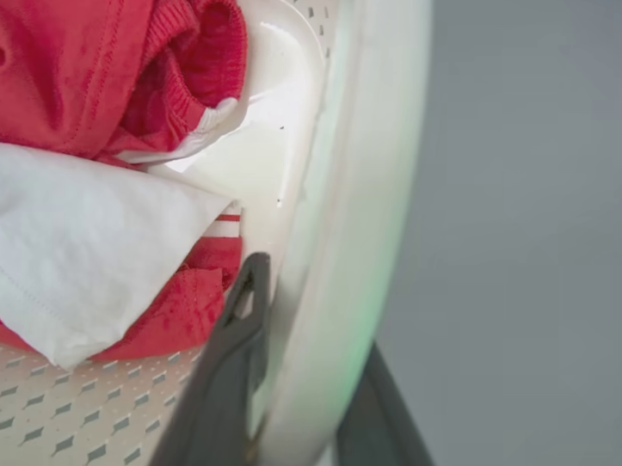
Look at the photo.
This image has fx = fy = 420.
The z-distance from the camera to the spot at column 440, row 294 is 313 millimeters.
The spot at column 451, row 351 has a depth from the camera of 311 millimeters.
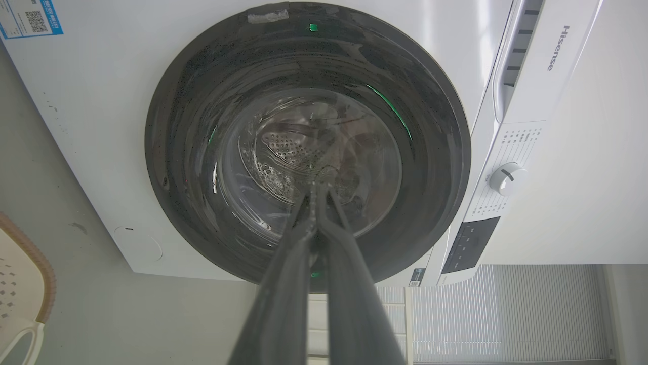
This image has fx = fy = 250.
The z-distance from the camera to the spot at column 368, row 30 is 285 millimeters.
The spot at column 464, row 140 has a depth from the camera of 340 millimeters.
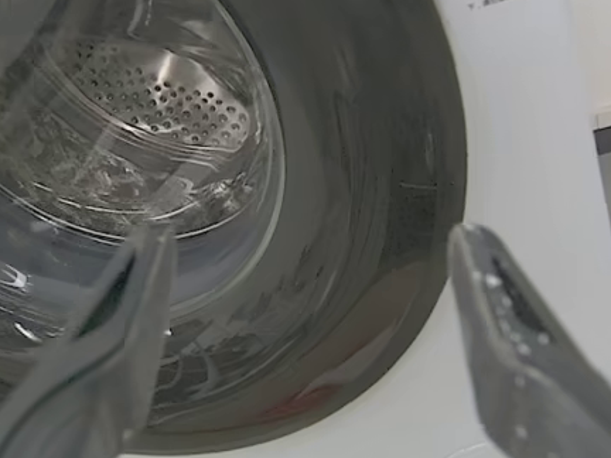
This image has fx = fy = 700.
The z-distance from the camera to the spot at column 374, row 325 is 415 millimeters.
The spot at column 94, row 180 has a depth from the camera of 533 millimeters.
